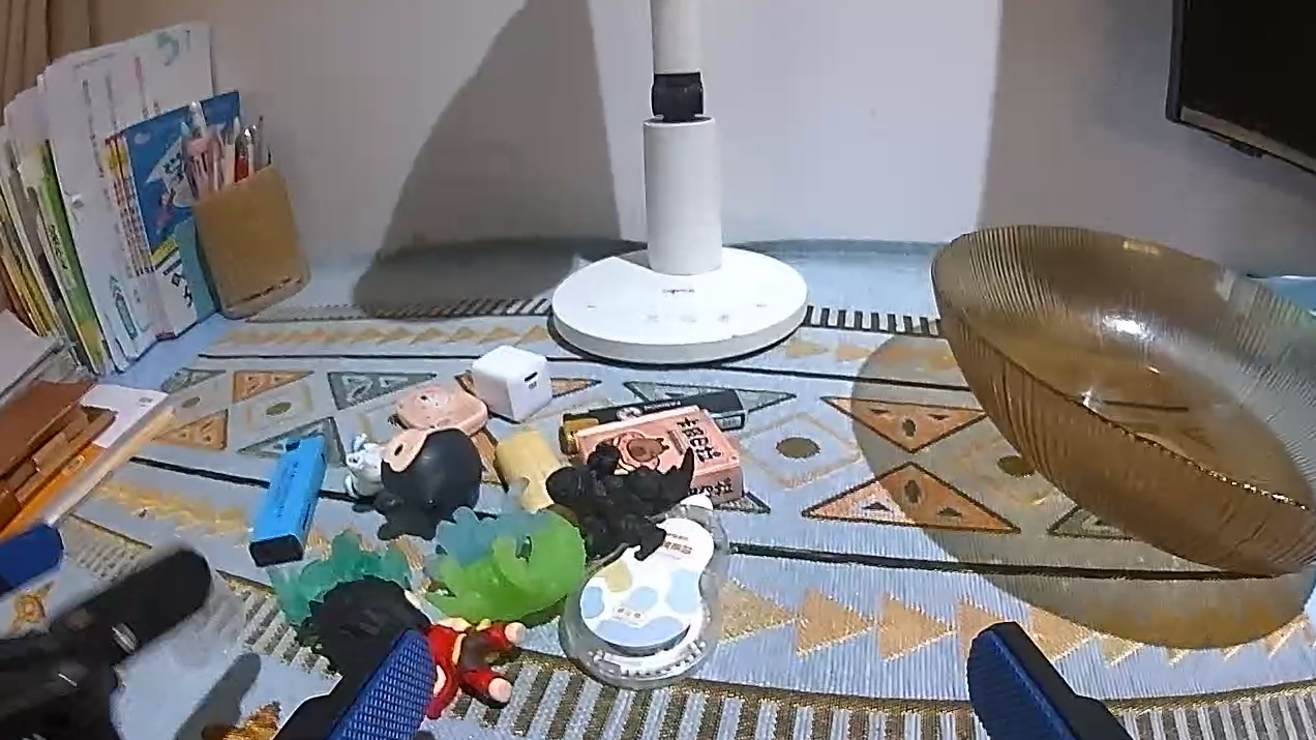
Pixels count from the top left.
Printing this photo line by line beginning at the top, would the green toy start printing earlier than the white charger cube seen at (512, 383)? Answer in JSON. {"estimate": "no"}
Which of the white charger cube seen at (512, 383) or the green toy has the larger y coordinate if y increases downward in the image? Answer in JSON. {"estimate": "the green toy"}
